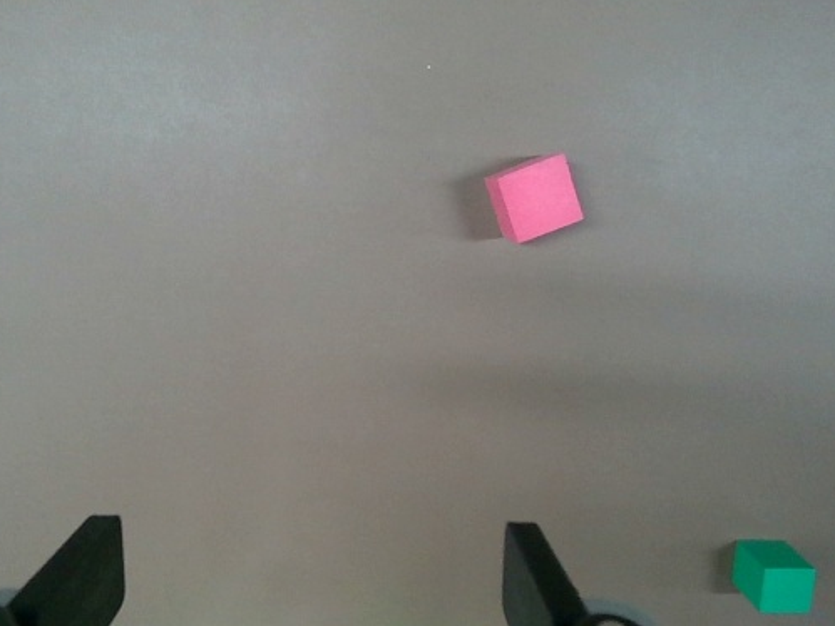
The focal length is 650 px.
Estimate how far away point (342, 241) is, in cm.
61.8
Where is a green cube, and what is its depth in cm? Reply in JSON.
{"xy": [772, 574], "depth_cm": 62.8}
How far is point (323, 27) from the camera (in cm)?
57.8
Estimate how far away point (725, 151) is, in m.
0.59
